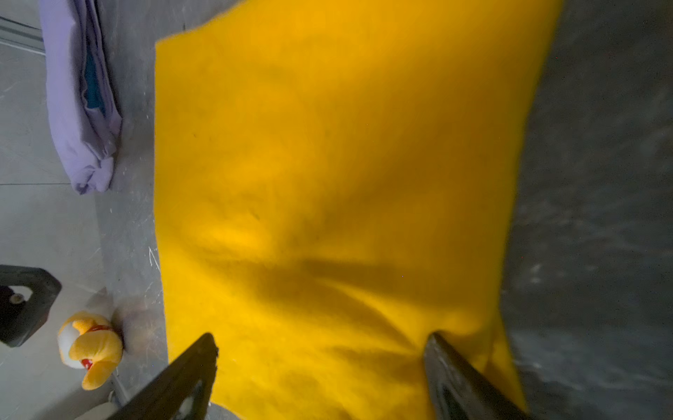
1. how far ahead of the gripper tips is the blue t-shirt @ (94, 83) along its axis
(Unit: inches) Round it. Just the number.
12
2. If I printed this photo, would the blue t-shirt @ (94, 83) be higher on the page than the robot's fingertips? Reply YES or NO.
YES
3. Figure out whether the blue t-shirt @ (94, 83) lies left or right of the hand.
left
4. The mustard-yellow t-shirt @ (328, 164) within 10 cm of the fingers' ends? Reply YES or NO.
YES
